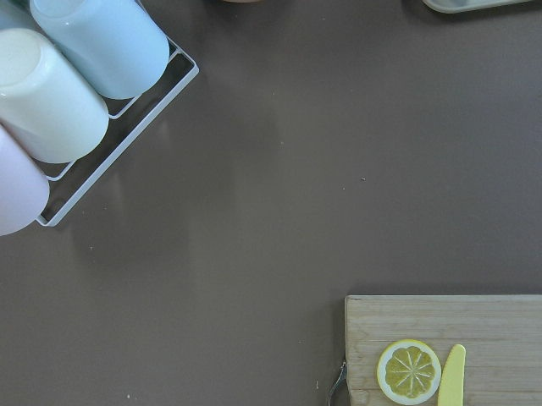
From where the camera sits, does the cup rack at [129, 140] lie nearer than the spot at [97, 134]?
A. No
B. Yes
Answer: A
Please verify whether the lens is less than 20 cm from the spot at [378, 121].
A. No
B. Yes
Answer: A
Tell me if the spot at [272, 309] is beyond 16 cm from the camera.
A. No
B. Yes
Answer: B
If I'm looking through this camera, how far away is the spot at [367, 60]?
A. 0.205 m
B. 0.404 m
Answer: B
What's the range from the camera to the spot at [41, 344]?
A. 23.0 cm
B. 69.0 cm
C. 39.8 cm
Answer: C
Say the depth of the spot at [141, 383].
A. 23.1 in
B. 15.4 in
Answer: B
